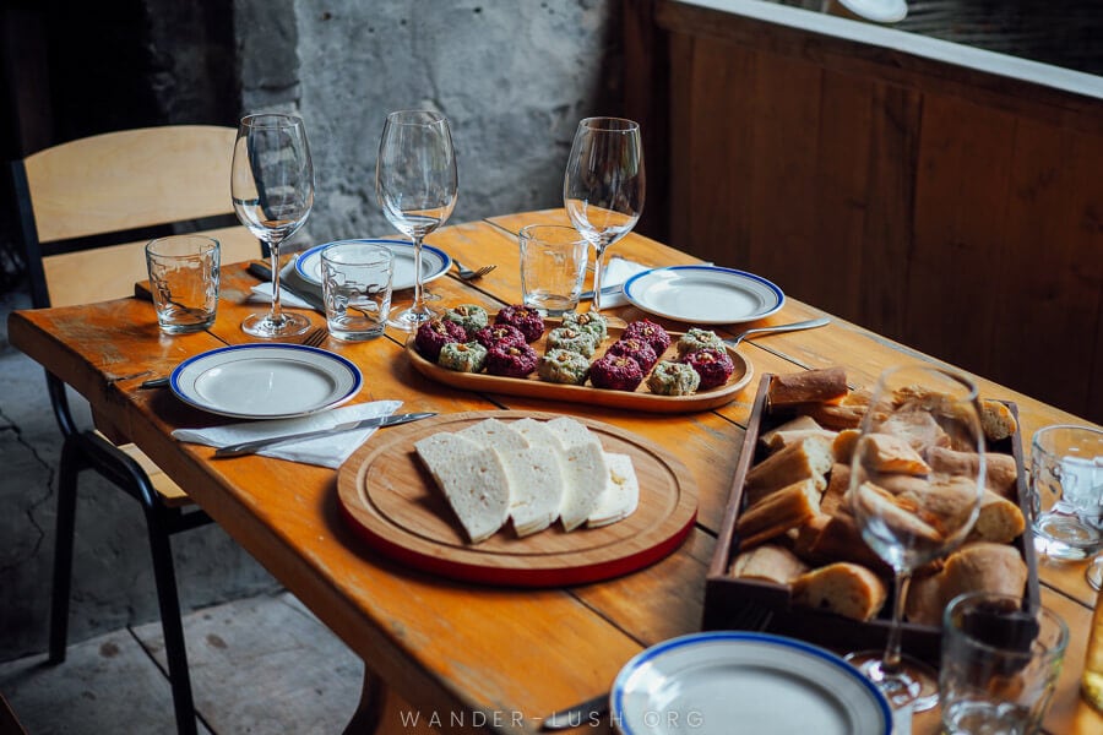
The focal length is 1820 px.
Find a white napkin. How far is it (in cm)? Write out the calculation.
Pixel: (305, 447)
Edge pixels: (175, 437), (401, 403)
Size in the image = sqrt((401 - 175)^2 + (437 - 403)^2) = 229 px
Physical size: about 19.8 cm
Distance from the camera = focal length * physical size / size in the image = 1820 * 19.8 / 229 = 157.4 cm
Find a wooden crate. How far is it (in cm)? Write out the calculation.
Pixel: (808, 619)
Edge pixels: (710, 567), (1036, 572)
Size in the image = sqrt((1036 - 710)^2 + (572 - 567)^2) = 326 px
Physical size: about 23.1 cm
Distance from the camera = focal length * physical size / size in the image = 1820 * 23.1 / 326 = 129.0 cm
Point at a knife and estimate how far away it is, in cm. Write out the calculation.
Pixel: (320, 431)
Edge pixels: (215, 453), (435, 414)
Size in the image = sqrt((435 - 215)^2 + (453 - 414)^2) = 223 px
Physical size: about 19.2 cm
Distance from the camera = focal length * physical size / size in the image = 1820 * 19.2 / 223 = 156.7 cm
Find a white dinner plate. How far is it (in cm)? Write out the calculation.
Pixel: (265, 381)
Edge pixels: (169, 381), (360, 379)
Size in the image = sqrt((360 - 169)^2 + (381 - 379)^2) = 191 px
Physical size: about 17.7 cm
Distance from the camera = focal length * physical size / size in the image = 1820 * 17.7 / 191 = 168.7 cm
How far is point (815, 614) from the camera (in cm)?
129.1
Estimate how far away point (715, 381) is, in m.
1.68
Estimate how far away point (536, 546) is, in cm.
139.1
